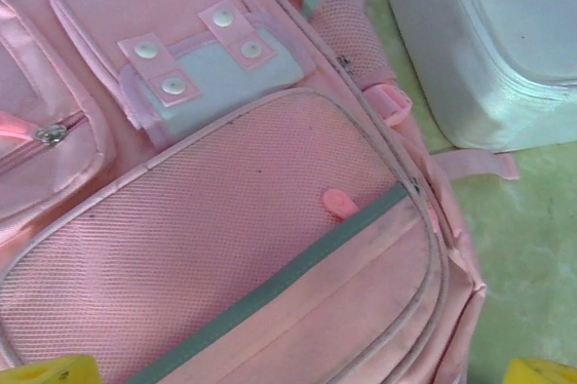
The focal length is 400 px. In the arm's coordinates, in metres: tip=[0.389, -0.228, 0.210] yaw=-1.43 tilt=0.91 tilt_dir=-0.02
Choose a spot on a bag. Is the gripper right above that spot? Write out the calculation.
Bag: at (269, 284)
Where the gripper would land: (254, 368)
Gap right in the picture ≈ 0.005 m
Gap up in the picture ≈ 0.040 m
Picture right, in the arm's axes = (cos(yaw), sin(yaw)) = (cos(-1.43), sin(-1.43)) = (0.140, -0.990)
Picture up, in the arm's axes = (-sin(yaw), cos(yaw)) = (0.990, 0.140)
Move = gap right · picture right + gap up · picture up = 0.005 · (0.140, -0.990) + 0.040 · (0.990, 0.140) = (0.040, 0.001) m
New position = tip + move = (0.389, -0.228) + (0.040, 0.001) = (0.429, -0.227) m
Distance to move = √(0.040² + 0.001²) = 0.040 m
Lined up (within 0.02 m)? 0.040 ≥ 0.02, so no
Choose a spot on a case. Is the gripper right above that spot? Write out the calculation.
Case: at (517, 59)
Where the gripper would land: (254, 368)
Gap right in the picture ≈ 0.177 m
Gap up in the picture ≈ 0.213 m
Picture right, in the arm's axes = (cos(yaw), sin(yaw)) = (cos(-1.43), sin(-1.43)) = (0.140, -0.990)
Picture up, in the arm's axes = (-sin(yaw), cos(yaw)) = (0.990, 0.140)
Move = gap right · picture right + gap up · picture up = 0.177 · (0.140, -0.990) + 0.213 · (0.990, 0.140) = (0.236, -0.145) m
New position = tip + move = (0.389, -0.228) + (0.236, -0.145) = (0.625, -0.373) m
Distance to move = √(0.236² + (-0.145)²) = 0.277 m
Lined up (within 0.02 m)? 0.277 ≥ 0.02, so no
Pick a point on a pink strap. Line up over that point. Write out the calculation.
Pink strap: at (461, 163)
Where the gripper would land: (254, 368)
Gap right in the picture ≈ 0.178 m
Gap up in the picture ≈ 0.176 m
Picture right, in the arm's axes = (cos(yaw), sin(yaw)) = (cos(-1.43), sin(-1.43)) = (0.140, -0.990)
Picture up, in the arm's axes = (-sin(yaw), cos(yaw)) = (0.990, 0.140)
Move = gap right · picture right + gap up · picture up = 0.178 · (0.140, -0.990) + 0.176 · (0.990, 0.140) = (0.199, -0.152) m
New position = tip + move = (0.389, -0.228) + (0.199, -0.152) = (0.588, -0.380) m
Distance to move = √(0.199² + (-0.152)²) = 0.250 m
Lined up before the move (within 0.02 m)? 0.250 ≥ 0.02, so no
